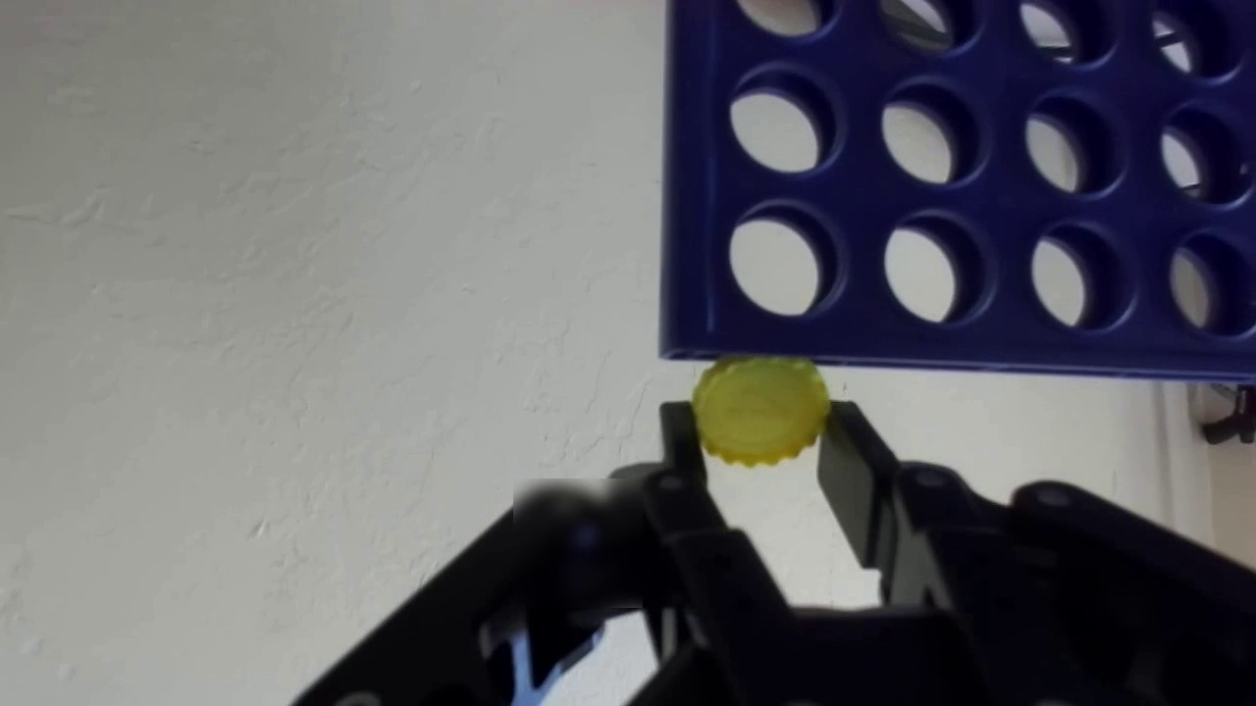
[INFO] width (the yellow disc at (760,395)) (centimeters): 3
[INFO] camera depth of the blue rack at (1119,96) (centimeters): 17
